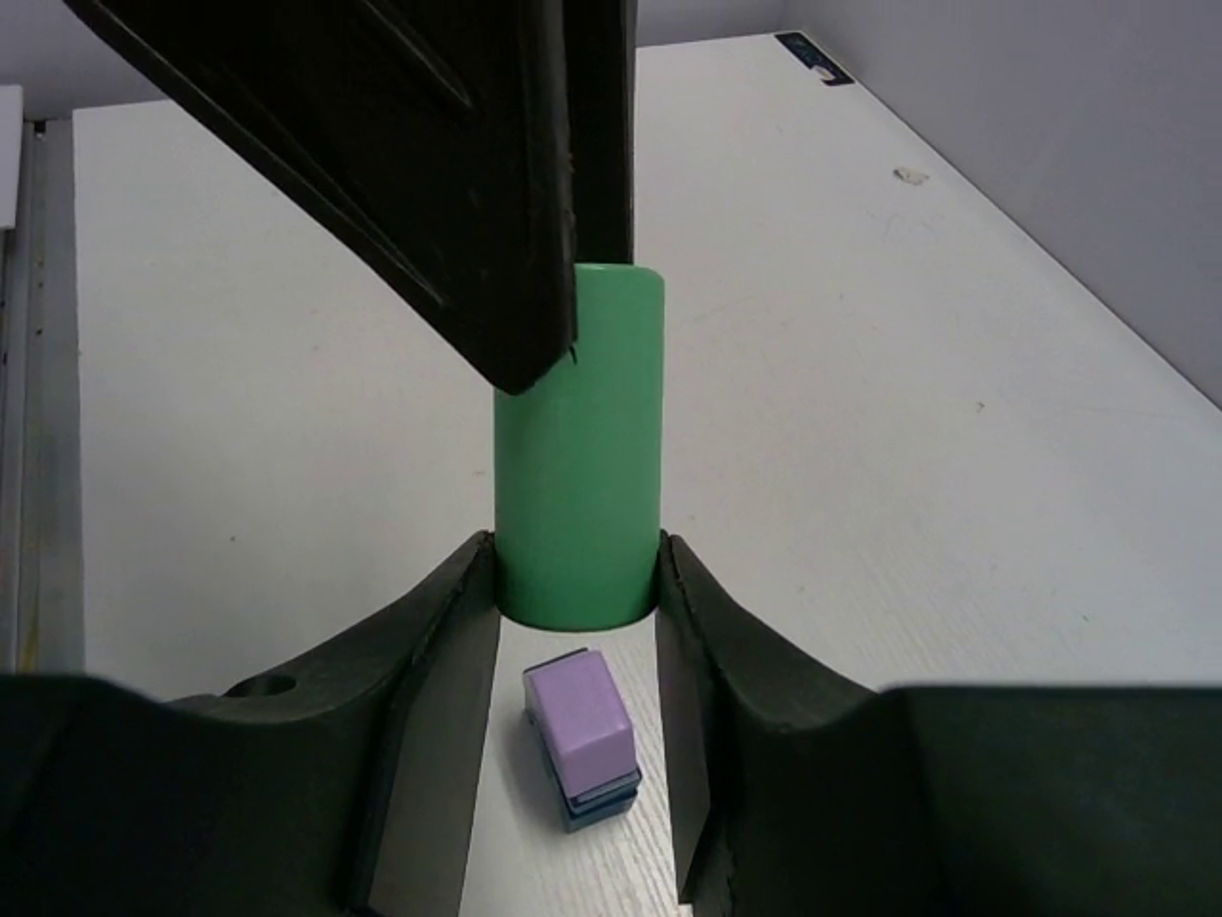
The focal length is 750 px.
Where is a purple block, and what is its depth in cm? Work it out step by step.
Pixel: (575, 705)
Opposite edges: (555, 659), (607, 783)
Size in pixels = √((607 − 555)² + (783 − 659)²) = 134 px
Real size ≈ 5.2 cm
Distance from the camera = focal length × real size ÷ size in pixels = 750 × 5.2 ÷ 134 = 29.1 cm
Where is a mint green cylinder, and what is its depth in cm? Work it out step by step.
Pixel: (579, 440)
Opposite edges: (574, 630), (581, 267)
Size in pixels = √((581 − 574)² + (630 − 267)²) = 363 px
Real size ≈ 5.9 cm
Distance from the camera = focal length × real size ÷ size in pixels = 750 × 5.9 ÷ 363 = 12.2 cm
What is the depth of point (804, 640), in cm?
38.3
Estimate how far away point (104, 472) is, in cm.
40.3
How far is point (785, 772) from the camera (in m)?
0.047
